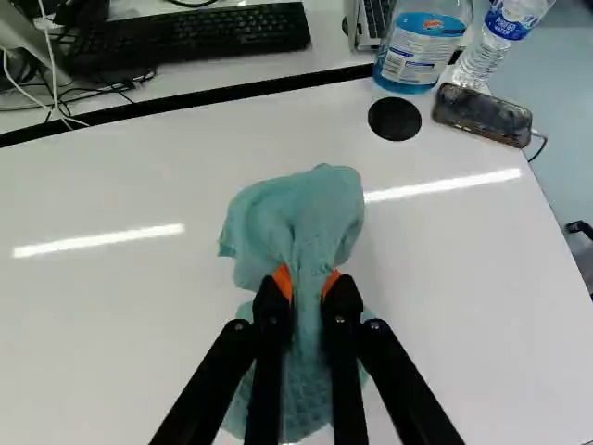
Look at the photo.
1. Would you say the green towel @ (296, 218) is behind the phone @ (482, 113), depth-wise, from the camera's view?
no
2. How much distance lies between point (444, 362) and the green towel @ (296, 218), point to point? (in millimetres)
287 mm
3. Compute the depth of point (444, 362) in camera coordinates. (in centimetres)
27.6 cm
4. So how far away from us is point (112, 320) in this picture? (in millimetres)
294 mm
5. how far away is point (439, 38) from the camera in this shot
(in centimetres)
29.4 cm
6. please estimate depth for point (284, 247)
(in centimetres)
13.7 cm
